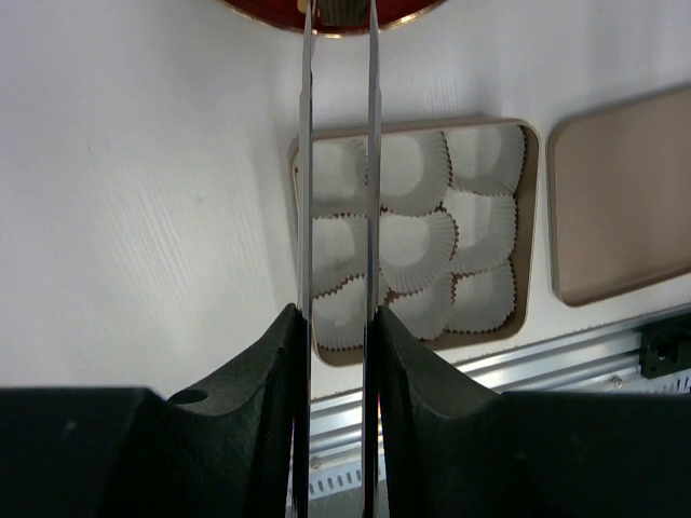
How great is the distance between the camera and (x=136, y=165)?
32.2 cm

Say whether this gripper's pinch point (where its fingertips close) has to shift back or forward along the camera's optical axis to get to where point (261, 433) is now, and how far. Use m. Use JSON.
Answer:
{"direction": "back", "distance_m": 0.084}

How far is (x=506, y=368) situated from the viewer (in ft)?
1.479

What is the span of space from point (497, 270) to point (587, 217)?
10.4cm

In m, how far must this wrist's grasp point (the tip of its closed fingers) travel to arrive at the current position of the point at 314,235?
0.217

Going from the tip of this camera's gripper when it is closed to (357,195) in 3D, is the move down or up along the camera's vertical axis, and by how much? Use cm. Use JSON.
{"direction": "up", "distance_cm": 7.1}

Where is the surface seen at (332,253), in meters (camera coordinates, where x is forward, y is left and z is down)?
(0.369, 0.013, -0.007)

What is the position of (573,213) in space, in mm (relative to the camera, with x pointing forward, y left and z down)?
(395, -213, -45)

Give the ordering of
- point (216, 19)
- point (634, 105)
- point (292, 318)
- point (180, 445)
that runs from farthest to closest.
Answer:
point (634, 105)
point (216, 19)
point (292, 318)
point (180, 445)

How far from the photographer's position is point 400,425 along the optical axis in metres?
0.077

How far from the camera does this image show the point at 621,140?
0.376 m

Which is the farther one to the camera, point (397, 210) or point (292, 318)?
point (397, 210)

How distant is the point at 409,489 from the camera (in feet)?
0.227

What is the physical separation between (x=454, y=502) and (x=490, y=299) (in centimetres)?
35.8

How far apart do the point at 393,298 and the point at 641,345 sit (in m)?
0.318

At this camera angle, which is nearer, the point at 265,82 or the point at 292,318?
the point at 292,318

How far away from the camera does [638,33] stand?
0.348 meters

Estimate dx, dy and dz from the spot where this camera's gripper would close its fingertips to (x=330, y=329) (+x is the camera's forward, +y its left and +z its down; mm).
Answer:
(236, 11, 44)

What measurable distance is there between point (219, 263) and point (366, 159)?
0.495 feet

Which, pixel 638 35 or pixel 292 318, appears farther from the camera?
pixel 638 35

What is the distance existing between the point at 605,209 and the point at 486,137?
15.2 centimetres

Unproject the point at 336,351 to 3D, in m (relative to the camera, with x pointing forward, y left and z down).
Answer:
(0.372, 0.009, 0.079)

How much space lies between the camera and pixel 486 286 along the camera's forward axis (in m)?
0.392

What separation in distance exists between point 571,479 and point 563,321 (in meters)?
0.463

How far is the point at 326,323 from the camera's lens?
38.7 cm

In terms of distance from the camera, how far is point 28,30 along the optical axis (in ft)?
0.925

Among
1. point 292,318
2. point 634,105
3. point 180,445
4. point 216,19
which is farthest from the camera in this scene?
point 634,105
